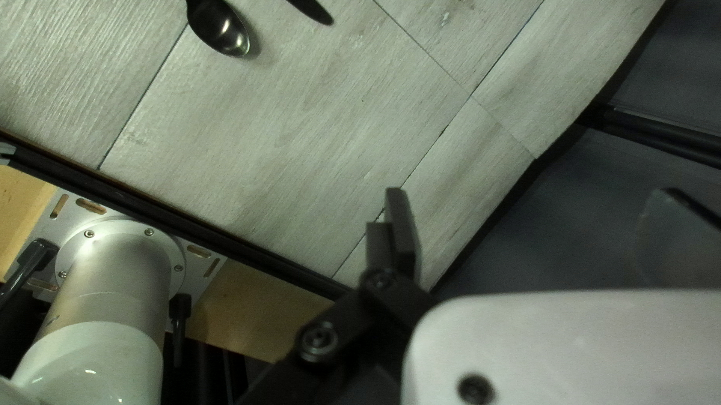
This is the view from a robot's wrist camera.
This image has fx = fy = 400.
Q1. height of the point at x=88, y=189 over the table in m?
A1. 0.015 m

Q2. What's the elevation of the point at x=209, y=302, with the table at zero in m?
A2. 0.000 m

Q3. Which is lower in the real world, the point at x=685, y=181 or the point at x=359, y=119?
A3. the point at x=359, y=119

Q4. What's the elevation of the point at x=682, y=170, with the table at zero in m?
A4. 0.109 m

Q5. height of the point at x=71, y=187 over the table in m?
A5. 0.017 m

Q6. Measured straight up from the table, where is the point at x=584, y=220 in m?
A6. 0.054 m

